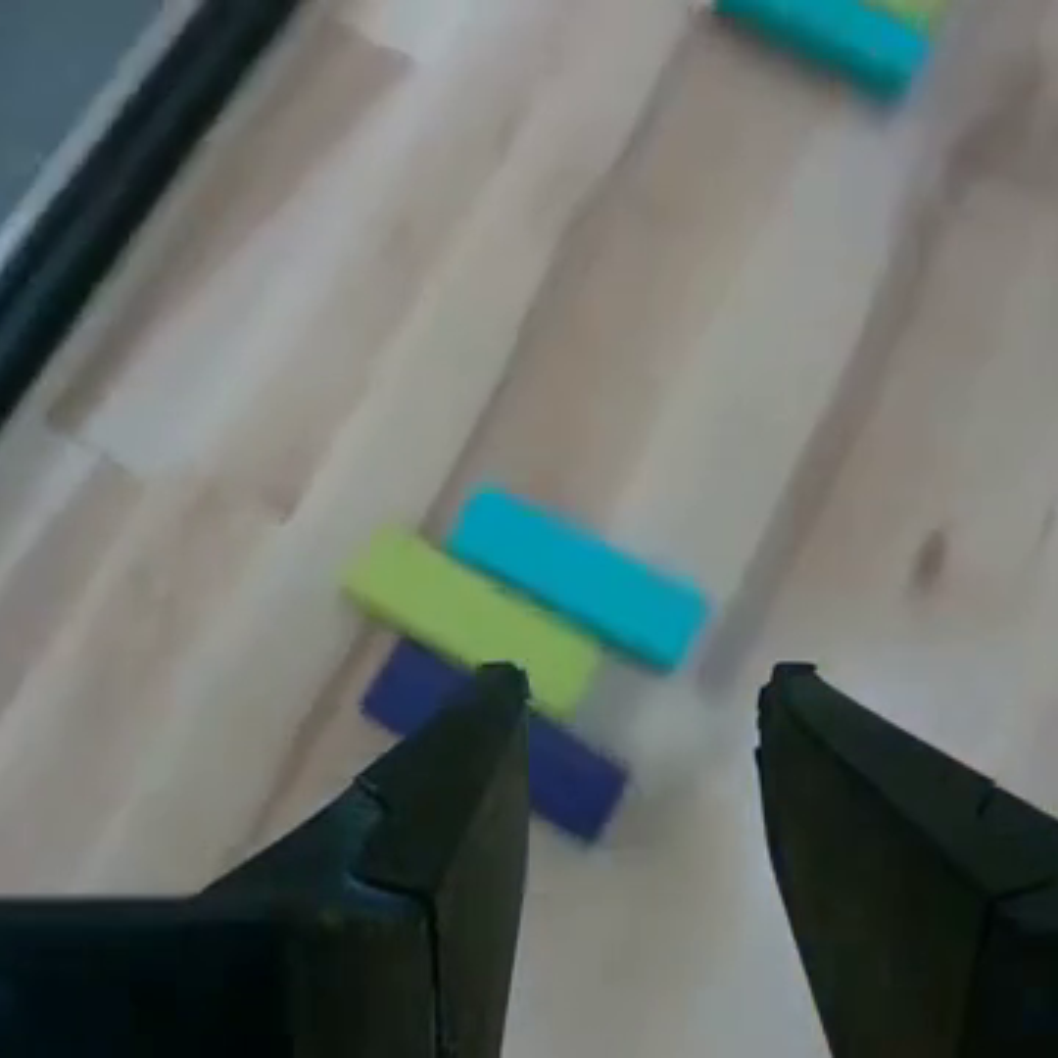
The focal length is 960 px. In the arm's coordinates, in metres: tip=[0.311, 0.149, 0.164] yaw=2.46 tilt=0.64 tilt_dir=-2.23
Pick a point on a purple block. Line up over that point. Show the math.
Purple block: at (574, 777)
Where the gripper would land: (611, 775)
Offset right in the picture ≈ -0.010 m
Offset up in the picture ≈ 0.000 m
Picture right, in the arm's axes = (cos(yaw), sin(yaw)) = (cos(2.46), sin(2.46)) = (-0.777, 0.630)
Picture up, in the arm's axes = (-sin(yaw), cos(yaw)) = (-0.630, -0.777)
Move = offset right × picture right + offset up × picture up = -0.010 × (-0.777, 0.630) + 0.000 × (-0.630, -0.777) = (0.008, -0.006) m
Target = tip + move = (0.311, 0.149) + (0.008, -0.006) = (0.319, 0.143) m
Length of the move = √(0.008² + (-0.006)²) = 0.010 m
Lined up to begin with (within 0.02 m)? 0.010 < 0.02, so yes
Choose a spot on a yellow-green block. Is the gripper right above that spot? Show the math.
Yellow-green block: at (412, 586)
Where the gripper would land: (611, 775)
Offset right in the picture ≈ -0.056 m
Offset up in the picture ≈ 0.053 m
Picture right, in the arm's axes = (cos(yaw), sin(yaw)) = (cos(2.46), sin(2.46)) = (-0.777, 0.630)
Picture up, in the arm's axes = (-sin(yaw), cos(yaw)) = (-0.630, -0.777)
Move = offset right × picture right + offset up × picture up = -0.056 × (-0.777, 0.630) + 0.053 × (-0.630, -0.777) = (0.010, -0.076) m
Target = tip + move = (0.311, 0.149) + (0.010, -0.076) = (0.321, 0.073) m
Length of the move = √(0.010² + (-0.076)²) = 0.077 m
Lined up (within 0.02 m)? 0.077 ≥ 0.02, so no
